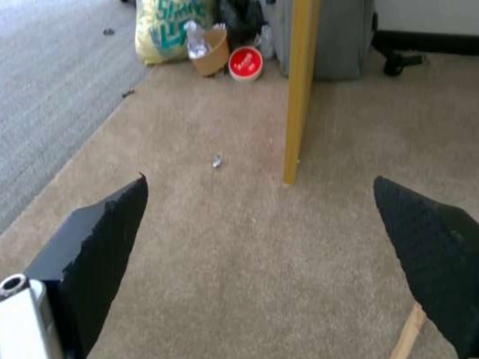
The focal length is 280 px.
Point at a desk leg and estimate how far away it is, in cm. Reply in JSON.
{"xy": [299, 63], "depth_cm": 49.7}
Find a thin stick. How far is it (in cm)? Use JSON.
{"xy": [416, 319], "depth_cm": 43.5}
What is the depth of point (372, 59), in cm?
98.0
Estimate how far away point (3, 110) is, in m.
0.904
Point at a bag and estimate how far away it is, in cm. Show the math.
Position in the image: (167, 3)
Edges: (136, 22), (211, 22)
Apparent span = 211 - 136 = 75 px
True span ≈ 27.5 cm
Distance = focal length · true span / apparent span = 280 · 27.5 / 75 = 102.7 cm
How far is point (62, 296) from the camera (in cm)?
7.0
